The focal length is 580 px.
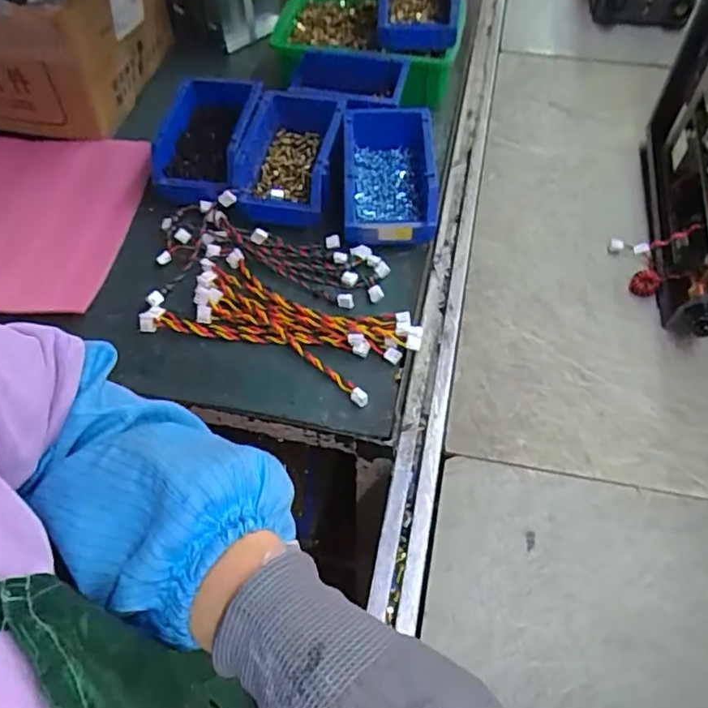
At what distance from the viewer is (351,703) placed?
0.611 feet

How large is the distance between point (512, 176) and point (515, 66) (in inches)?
11.09

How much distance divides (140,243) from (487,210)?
1.400ft

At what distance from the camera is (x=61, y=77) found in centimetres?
69.4

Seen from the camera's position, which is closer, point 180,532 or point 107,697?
point 107,697

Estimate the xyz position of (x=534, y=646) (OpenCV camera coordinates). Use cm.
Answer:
(14.0, 22.7, 44.8)

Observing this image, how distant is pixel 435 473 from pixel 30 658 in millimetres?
395

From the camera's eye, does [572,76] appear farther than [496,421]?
Yes

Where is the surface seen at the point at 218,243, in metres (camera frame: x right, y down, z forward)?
(-0.153, -0.125, 0.664)

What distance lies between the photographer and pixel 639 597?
462 mm

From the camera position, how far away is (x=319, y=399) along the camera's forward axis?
0.559m

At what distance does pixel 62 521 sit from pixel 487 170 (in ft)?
2.258

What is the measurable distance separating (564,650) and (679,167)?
542 mm

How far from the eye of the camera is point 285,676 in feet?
0.658

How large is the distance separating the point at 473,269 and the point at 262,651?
54.7 cm

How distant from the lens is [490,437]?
54.8cm

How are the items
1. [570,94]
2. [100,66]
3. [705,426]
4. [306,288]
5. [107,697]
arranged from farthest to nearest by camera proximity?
1. [570,94]
2. [100,66]
3. [306,288]
4. [705,426]
5. [107,697]

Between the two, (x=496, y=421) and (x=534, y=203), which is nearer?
(x=496, y=421)

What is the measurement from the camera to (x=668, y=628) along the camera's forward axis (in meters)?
0.446

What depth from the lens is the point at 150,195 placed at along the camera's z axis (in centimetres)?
70.3

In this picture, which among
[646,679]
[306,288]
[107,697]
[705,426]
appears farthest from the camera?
[306,288]

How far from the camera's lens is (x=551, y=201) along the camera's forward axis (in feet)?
2.447

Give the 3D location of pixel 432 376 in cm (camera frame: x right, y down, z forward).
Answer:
(8.0, 2.3, 59.5)
